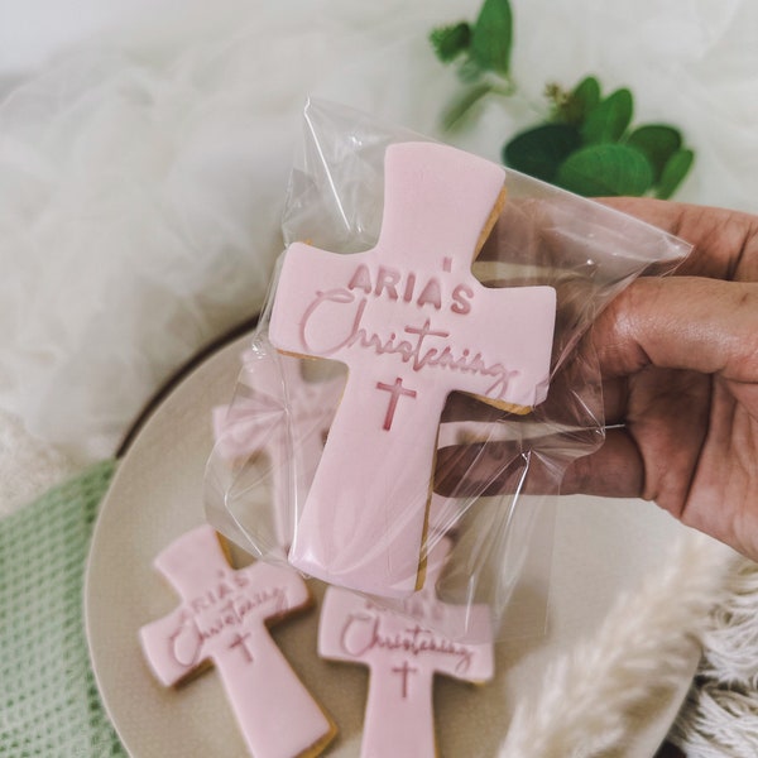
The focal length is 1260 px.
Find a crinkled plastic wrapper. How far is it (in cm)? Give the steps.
Pixel: (422, 374)
Endpoints: (388, 643), (460, 154)
Size in pixels = √((460 − 388)² + (643 − 154)²) = 494 px
Real size ≈ 11.2 cm
Distance = focal length × real size ÷ size in pixels = 1260 × 11.2 ÷ 494 = 28.6 cm
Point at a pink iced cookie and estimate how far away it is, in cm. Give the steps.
Pixel: (406, 359)
Endpoints: (349, 586), (455, 150)
Size in pixels = √((455 − 349)² + (586 − 150)²) = 449 px
Real size ≈ 9.6 cm
Distance = focal length × real size ÷ size in pixels = 1260 × 9.6 ÷ 449 = 26.9 cm
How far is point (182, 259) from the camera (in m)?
0.382
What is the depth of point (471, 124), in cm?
38.9
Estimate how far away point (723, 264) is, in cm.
30.3
